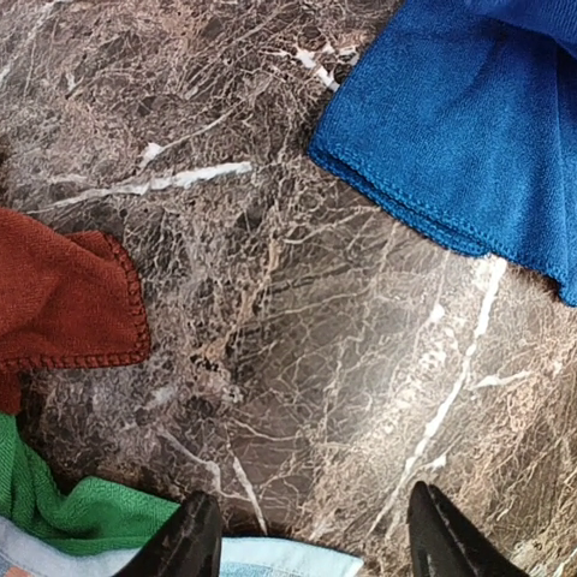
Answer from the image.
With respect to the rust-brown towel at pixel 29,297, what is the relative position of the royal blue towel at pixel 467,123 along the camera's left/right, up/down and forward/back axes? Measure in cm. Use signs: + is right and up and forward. 17.9, 8.1, 4.2
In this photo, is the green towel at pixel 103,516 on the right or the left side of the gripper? left
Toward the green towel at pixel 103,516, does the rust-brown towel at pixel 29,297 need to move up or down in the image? down
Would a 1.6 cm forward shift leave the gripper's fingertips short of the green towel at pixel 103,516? yes
